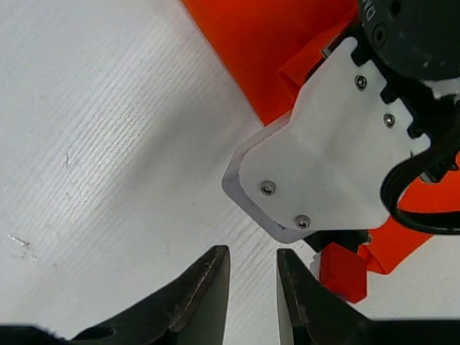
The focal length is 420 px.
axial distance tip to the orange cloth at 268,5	0.176 meters
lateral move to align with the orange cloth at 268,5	right: 0.005 meters
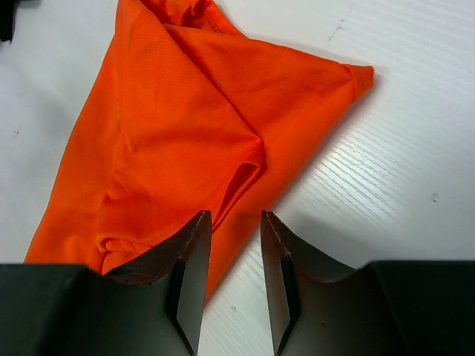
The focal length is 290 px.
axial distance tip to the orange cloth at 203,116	0.065 meters
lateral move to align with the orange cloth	left: 0.020 meters
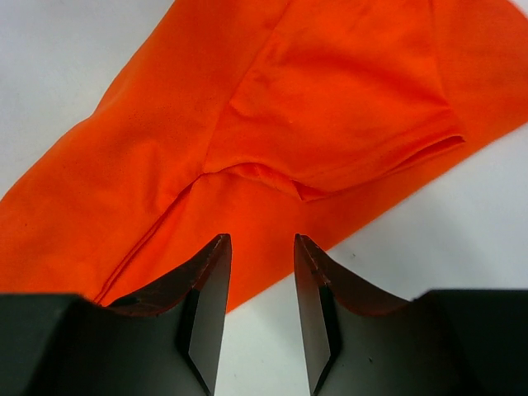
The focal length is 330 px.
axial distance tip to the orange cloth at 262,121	0.082 meters
